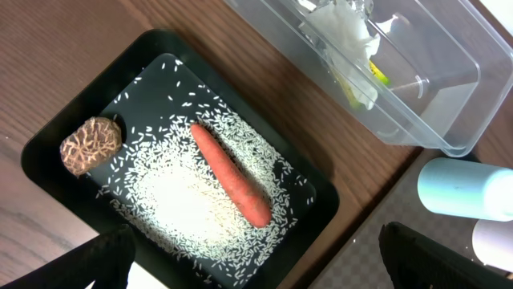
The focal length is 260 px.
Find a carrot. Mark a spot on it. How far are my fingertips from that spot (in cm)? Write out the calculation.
Where the fingertips would meet: pixel (255, 237), depth ≈ 9.5 cm
Carrot: pixel (244, 195), depth ≈ 27.7 cm
Ahead = object depth - fingertip depth = 27.7 - 9.5 = 18.2 cm
Right of the fingertips ≈ -1.3 cm
Down from the fingertips ≈ 2.0 cm
Straight-line distance = sqrt(ahead^2 + right^2 + down^2) = sqrt(18.2^2 + (-1.3)^2 + 2.0^2) = 18.4 cm
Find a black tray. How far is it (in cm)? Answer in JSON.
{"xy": [72, 189], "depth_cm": 26.6}
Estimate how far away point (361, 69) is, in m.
0.232
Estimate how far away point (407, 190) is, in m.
0.347
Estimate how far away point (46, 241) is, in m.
0.266
